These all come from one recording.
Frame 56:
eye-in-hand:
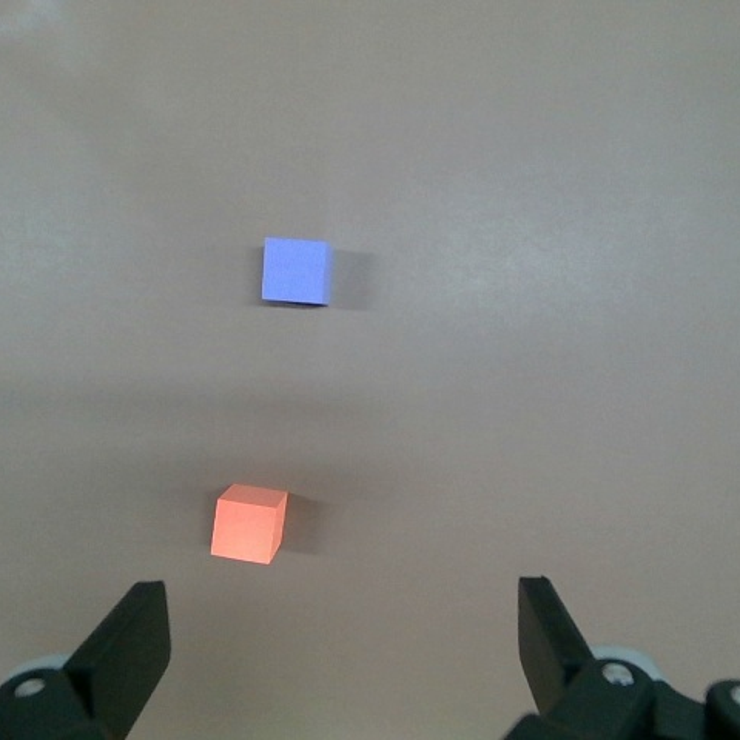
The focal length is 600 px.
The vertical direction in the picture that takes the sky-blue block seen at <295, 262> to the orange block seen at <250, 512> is down.
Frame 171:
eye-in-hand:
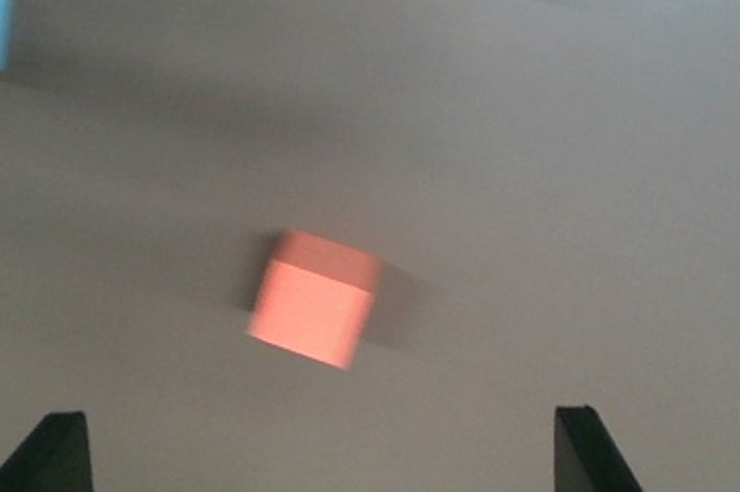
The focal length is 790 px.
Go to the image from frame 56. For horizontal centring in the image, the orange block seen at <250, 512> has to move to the right.
